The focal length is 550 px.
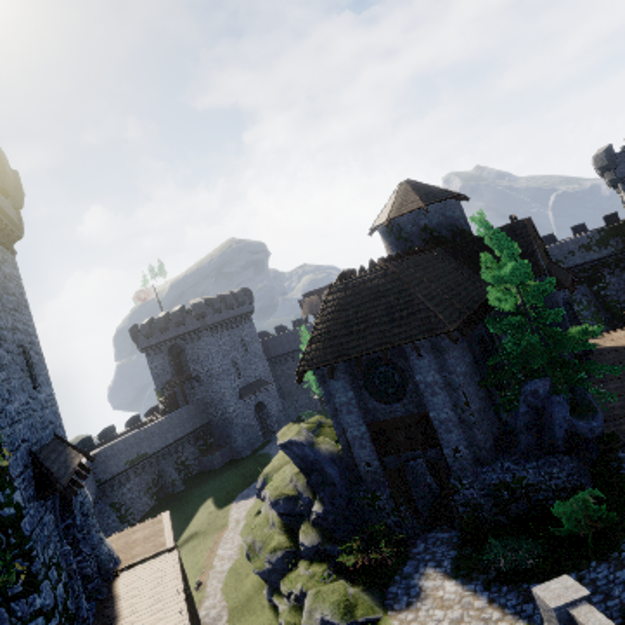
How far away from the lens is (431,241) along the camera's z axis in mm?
34429

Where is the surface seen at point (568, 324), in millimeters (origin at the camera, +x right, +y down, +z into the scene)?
(13736, 415, 32265)

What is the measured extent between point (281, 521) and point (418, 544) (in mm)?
6516

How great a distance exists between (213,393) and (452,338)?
4394cm

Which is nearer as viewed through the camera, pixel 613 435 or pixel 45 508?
pixel 45 508

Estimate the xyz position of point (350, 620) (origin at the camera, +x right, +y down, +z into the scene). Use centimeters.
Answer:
(112, 1026, 2057)

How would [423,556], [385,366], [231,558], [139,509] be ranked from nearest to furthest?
1. [423,556]
2. [385,366]
3. [231,558]
4. [139,509]

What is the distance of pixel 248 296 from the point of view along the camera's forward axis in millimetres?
69206

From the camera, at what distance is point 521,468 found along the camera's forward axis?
72.5 ft

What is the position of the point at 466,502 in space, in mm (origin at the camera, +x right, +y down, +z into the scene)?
(5673, 7043, 22984)

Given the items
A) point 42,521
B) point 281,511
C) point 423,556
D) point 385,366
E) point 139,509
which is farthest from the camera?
point 139,509

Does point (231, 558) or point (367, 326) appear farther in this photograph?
point (231, 558)

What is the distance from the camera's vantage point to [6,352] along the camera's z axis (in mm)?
16434

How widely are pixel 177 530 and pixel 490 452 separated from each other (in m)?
31.5

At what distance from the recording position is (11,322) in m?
18.2

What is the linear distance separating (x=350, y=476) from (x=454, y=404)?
19.3 ft

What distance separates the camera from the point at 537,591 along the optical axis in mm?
15628

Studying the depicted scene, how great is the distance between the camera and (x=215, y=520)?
44285mm

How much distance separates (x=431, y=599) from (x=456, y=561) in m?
1.79

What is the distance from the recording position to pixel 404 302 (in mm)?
23545

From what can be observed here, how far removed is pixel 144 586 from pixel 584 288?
1990 inches

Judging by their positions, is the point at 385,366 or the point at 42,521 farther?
the point at 385,366

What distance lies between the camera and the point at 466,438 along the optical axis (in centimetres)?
2301
